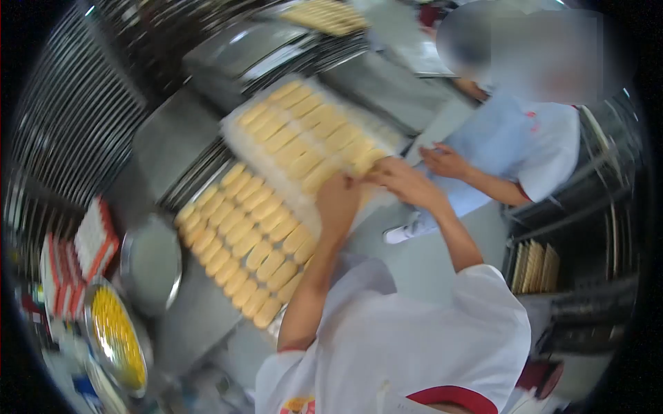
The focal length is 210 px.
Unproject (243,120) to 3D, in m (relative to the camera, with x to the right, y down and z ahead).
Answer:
(-0.221, -0.223, 0.507)

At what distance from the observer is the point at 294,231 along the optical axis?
0.56 meters

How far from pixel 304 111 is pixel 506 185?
593 mm

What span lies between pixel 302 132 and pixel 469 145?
555mm

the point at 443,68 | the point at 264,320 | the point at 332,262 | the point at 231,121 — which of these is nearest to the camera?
the point at 332,262

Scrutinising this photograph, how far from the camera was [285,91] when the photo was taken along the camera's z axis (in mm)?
502

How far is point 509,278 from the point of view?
3.449ft

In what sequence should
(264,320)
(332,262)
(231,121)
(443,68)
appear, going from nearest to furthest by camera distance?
(332,262) → (264,320) → (231,121) → (443,68)

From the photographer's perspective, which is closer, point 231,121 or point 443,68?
point 231,121

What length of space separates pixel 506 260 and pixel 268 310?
1.66 metres

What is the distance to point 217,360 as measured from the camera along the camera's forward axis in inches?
38.11

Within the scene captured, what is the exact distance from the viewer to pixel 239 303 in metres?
0.48

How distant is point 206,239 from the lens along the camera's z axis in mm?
531

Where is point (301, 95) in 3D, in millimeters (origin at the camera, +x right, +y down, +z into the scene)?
(-63, -284, 504)

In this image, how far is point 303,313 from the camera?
310 millimetres

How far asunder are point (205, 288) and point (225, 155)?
40.2 cm

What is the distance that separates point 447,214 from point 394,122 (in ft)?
1.42

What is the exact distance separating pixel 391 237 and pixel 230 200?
103.4 centimetres

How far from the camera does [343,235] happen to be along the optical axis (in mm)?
337

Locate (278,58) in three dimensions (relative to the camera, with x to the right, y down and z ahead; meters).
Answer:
(-0.132, -0.410, 0.482)

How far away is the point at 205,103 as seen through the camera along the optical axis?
625 millimetres

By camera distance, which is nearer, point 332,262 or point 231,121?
point 332,262
